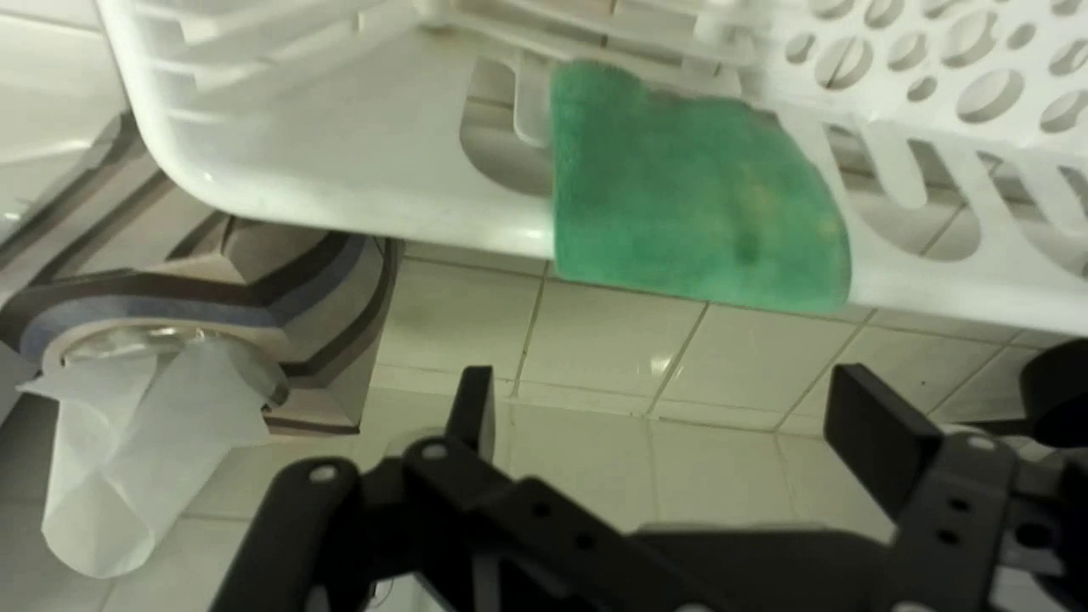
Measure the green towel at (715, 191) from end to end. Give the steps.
True span ≈ 10.6 cm
Edge pixels: (555, 167), (838, 210)
Span in the image = sqrt((838 - 555)^2 + (210 - 167)^2) = 286 px
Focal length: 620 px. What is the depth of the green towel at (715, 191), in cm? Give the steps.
Depth = focal length * true span / span in the image = 620 * 10.6 / 286 = 23.0 cm
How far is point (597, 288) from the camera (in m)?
0.40
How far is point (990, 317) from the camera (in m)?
0.25
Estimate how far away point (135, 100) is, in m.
0.18
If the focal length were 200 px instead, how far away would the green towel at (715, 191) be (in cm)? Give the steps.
Depth = focal length * true span / span in the image = 200 * 10.6 / 286 = 7.4 cm
